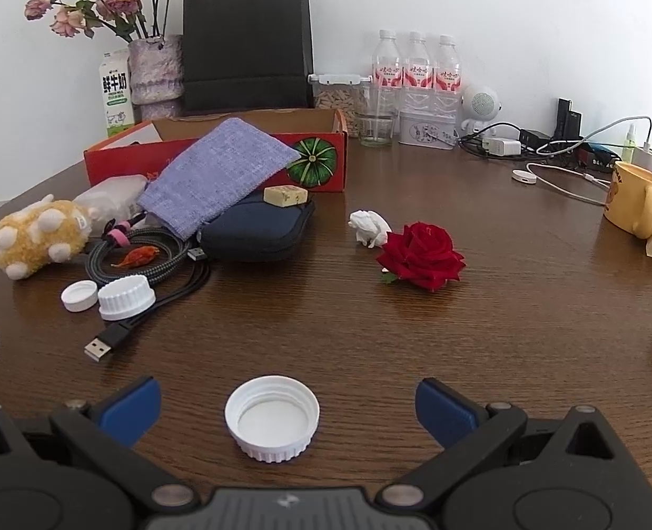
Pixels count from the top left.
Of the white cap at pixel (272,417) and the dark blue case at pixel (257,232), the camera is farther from the dark blue case.
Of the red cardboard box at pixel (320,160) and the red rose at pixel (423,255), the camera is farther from the red cardboard box.
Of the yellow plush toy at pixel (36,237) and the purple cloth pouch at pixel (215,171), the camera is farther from the purple cloth pouch.
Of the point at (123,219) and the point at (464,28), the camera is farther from the point at (464,28).
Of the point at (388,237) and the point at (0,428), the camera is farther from the point at (388,237).
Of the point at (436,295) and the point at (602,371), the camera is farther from the point at (436,295).
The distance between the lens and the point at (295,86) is 0.707 m.
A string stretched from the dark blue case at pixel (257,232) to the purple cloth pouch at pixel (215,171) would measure 0.117 m.
